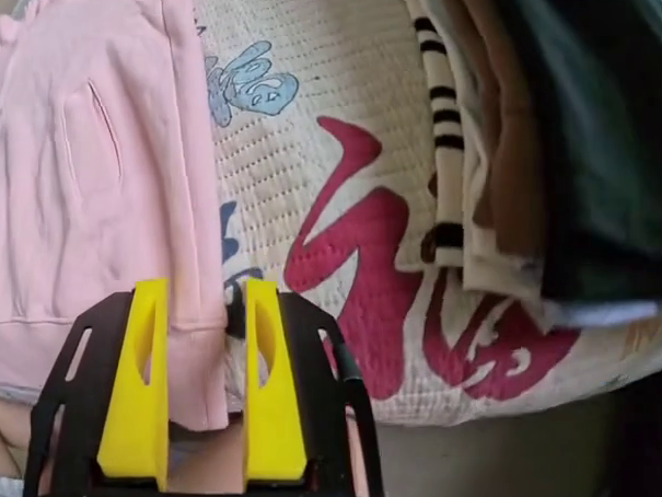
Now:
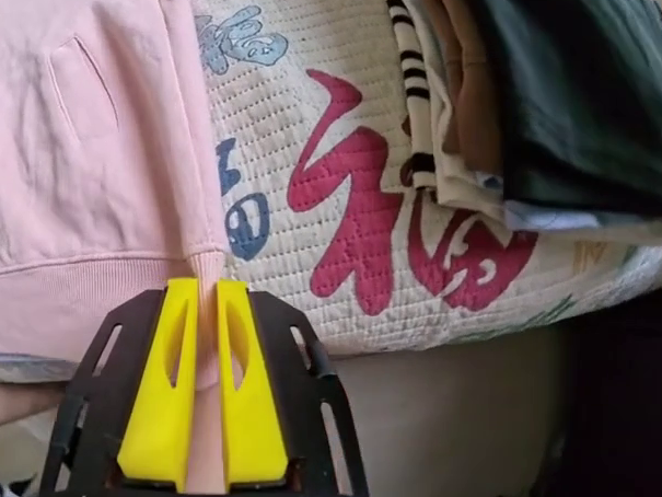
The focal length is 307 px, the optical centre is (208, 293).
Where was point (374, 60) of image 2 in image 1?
[398, 100]
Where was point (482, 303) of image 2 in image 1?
[511, 393]
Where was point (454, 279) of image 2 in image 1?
[479, 371]
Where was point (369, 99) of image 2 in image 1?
[389, 150]
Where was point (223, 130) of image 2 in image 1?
[224, 192]
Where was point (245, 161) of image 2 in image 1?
[244, 229]
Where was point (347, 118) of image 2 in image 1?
[361, 177]
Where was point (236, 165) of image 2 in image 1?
[235, 234]
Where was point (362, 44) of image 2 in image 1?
[385, 80]
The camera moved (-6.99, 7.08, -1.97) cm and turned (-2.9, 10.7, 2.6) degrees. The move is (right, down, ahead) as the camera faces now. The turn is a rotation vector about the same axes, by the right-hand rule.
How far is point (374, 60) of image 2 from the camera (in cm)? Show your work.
Same point in image 1: (398, 100)
Lens distortion: too large to triangulate
Depth ≈ 29.6 cm
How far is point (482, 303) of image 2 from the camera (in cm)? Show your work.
Same point in image 1: (511, 393)
Lens distortion: too large to triangulate
Depth ≈ 29.1 cm
